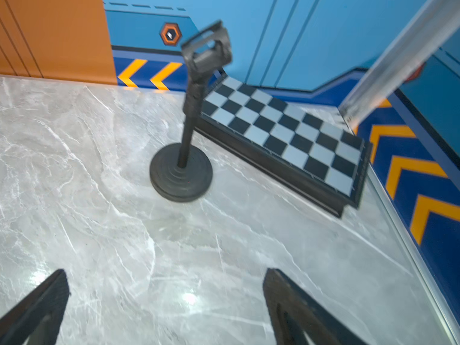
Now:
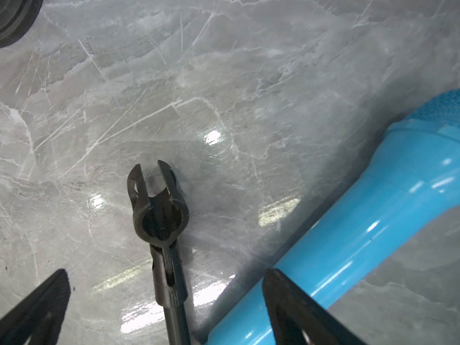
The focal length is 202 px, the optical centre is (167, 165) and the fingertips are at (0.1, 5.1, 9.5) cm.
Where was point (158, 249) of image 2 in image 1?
out of view
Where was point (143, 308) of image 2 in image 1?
out of view
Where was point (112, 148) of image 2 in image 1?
[210, 324]
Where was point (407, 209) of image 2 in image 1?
out of view
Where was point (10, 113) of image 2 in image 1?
[148, 239]
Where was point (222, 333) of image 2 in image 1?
out of view
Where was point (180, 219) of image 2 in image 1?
out of view
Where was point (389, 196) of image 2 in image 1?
out of view
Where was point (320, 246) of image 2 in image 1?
out of view
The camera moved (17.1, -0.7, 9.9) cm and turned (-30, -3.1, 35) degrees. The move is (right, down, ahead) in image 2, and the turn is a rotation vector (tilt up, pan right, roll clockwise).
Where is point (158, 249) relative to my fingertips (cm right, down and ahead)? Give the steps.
In image 1: out of view, so can't triangulate
Depth by eye ~ 13.8 cm
Right of the camera ~ -0.7 cm
Down from the camera ~ 5.4 cm
Offset = (right, down, depth) - fingertips = (-0.7, 5.4, 13.8) - (0.1, 5.1, 9.5) = (-0.8, 0.3, 4.3) cm
Between the fingers? no
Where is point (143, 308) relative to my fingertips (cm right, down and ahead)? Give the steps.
In image 1: out of view, so can't triangulate
Depth by eye ~ 18.0 cm
Right of the camera ~ -2.2 cm
Down from the camera ~ 11.9 cm
Offset = (right, down, depth) - fingertips = (-2.2, 11.9, 18.0) - (0.1, 5.1, 9.5) = (-2.3, 6.8, 8.5) cm
Between the fingers? no
